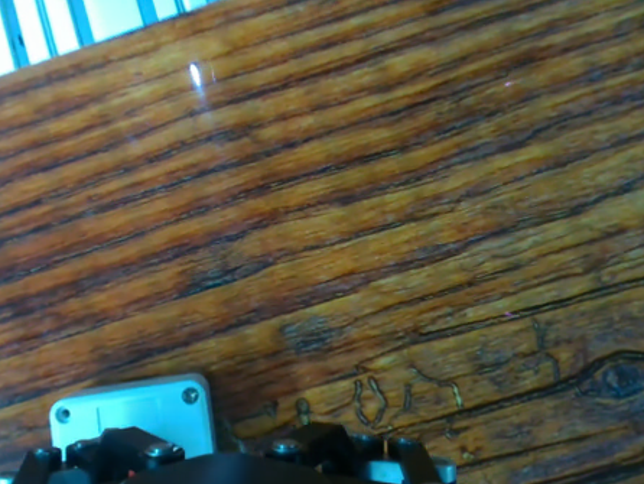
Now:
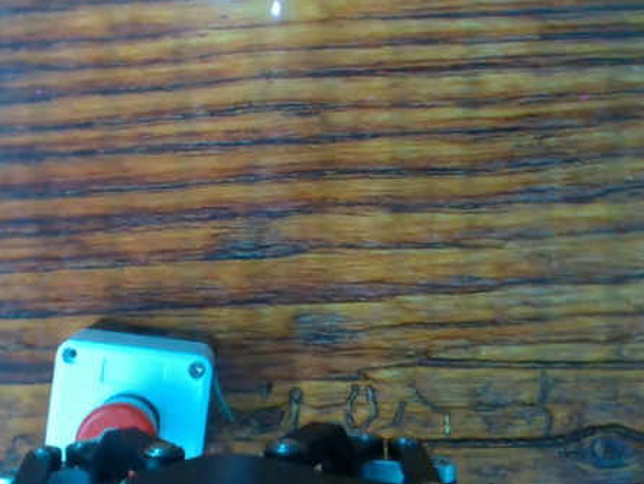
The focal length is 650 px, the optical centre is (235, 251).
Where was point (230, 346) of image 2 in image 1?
[225, 374]
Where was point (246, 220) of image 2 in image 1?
[207, 250]
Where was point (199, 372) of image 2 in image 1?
[193, 397]
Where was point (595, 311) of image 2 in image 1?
[563, 246]
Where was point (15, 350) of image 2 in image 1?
[17, 436]
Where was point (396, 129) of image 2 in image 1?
[323, 129]
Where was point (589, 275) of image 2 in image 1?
[546, 213]
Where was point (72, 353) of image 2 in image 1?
[65, 412]
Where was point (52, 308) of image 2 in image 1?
[44, 385]
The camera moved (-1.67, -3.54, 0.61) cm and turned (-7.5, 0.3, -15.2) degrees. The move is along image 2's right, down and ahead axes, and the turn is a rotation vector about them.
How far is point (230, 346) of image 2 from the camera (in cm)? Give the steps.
In image 1: (225, 374)
Lens distortion: small
Without the rotation = (225, 374) rotated by (7.5, -0.3, 15.2) degrees = (202, 281)
Parallax in y = 281 − 346 = -65 px
Pixels from centre = 281 − 251 = 30 px
Depth = (focal length × move down − pixels from centre × move ahead) ÷ parallax = (650 × (-3.54) − 30 × 0.61) ÷ (-65) = (-2301 − 18.3) ÷ (-65) = -2319.3 ÷ (-65) = 35.7 cm
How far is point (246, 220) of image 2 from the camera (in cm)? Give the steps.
In image 1: (207, 250)
Lens distortion: small
Without the rotation = (207, 250) rotated by (7.5, -0.3, 15.2) degrees = (216, 158)
Parallax in y = 158 − 220 = -62 px
Pixels from centre = 158 − 251 = -93 px
Depth = (focal length × move down − pixels from centre × move ahead) ÷ parallax = (650 × (-3.54) − (-93) × 0.61) ÷ (-62) = (-2301 − (-56.73)) ÷ (-62) = -2244.27 ÷ (-62) = 36.2 cm
